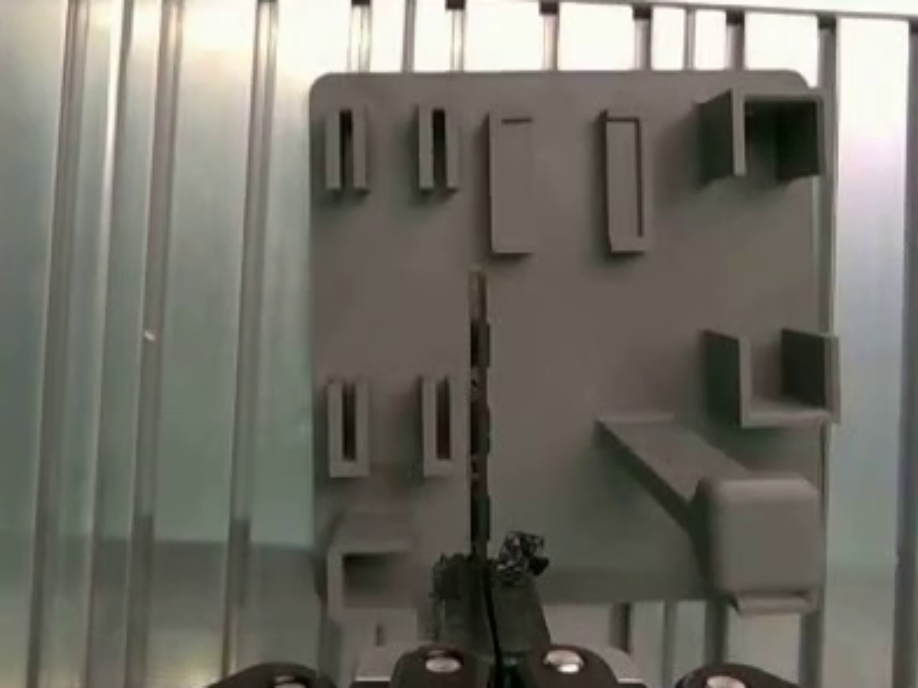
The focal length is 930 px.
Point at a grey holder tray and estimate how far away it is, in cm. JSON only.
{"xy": [631, 209], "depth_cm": 37.2}
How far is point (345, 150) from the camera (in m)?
0.37
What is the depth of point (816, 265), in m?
0.38
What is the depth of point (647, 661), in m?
0.38
